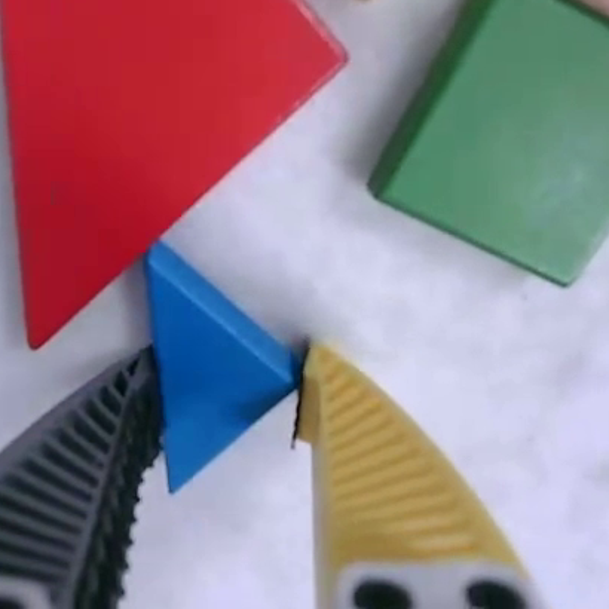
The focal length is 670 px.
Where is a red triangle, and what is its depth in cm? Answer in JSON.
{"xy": [121, 75], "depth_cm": 9.5}
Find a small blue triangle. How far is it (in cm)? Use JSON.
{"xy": [210, 343], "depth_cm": 11.0}
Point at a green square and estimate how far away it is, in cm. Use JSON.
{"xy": [536, 141], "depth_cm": 9.5}
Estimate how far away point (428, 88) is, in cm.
9.9
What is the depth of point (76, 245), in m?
0.105
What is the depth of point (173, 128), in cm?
9.7
